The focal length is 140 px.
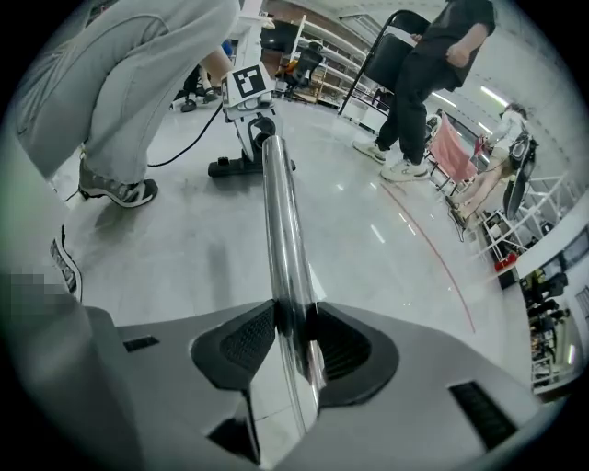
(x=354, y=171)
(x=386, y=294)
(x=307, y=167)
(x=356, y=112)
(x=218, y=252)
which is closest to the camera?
(x=218, y=252)

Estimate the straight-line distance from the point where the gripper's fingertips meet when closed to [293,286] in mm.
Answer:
11

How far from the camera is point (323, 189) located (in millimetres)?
462

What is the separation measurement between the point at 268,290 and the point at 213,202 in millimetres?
254

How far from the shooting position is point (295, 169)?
49.1 centimetres

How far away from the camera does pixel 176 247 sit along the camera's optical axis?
0.759ft

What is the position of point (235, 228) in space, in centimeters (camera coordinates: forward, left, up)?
(29.4, 13.9, 1.1)

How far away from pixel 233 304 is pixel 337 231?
30.0cm

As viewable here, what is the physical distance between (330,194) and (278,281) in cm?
41.1

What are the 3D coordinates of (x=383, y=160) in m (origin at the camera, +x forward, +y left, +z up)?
(0.880, -0.654, 0.557)

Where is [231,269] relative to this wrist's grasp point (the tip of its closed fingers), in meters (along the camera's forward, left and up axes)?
(0.139, 0.118, -0.015)

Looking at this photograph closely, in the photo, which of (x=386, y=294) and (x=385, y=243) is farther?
(x=385, y=243)

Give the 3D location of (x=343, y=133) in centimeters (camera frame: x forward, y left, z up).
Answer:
(112.6, -44.8, 96.3)

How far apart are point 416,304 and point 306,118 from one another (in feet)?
5.388

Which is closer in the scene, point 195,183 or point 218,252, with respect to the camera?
point 218,252

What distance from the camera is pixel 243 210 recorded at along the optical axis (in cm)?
32.7

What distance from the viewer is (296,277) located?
110mm

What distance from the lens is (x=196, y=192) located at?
318 mm

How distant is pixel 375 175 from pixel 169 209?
931mm

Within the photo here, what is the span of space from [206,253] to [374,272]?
1.293ft

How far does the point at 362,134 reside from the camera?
1466 mm

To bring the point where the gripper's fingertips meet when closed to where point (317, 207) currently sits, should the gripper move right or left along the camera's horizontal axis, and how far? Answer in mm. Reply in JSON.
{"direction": "right", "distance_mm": 69}

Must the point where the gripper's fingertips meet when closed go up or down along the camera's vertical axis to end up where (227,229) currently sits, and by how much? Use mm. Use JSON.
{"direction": "up", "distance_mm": 62}

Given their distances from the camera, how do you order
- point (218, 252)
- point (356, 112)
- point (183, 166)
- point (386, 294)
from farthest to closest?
point (356, 112) > point (183, 166) > point (386, 294) > point (218, 252)

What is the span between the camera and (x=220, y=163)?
360 millimetres

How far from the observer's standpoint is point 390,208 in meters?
0.535
